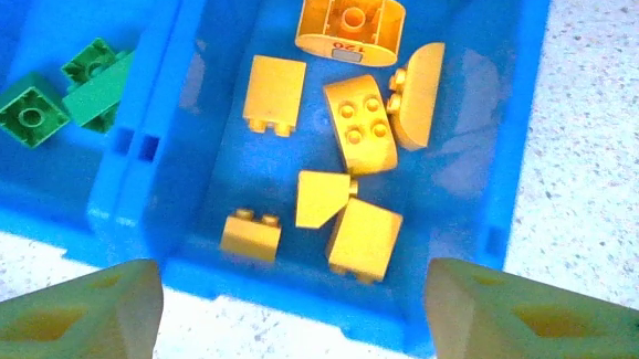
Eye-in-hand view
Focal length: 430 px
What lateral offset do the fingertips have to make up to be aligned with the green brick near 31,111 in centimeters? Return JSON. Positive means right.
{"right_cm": -16.4}

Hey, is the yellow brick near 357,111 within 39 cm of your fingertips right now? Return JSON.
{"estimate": true}

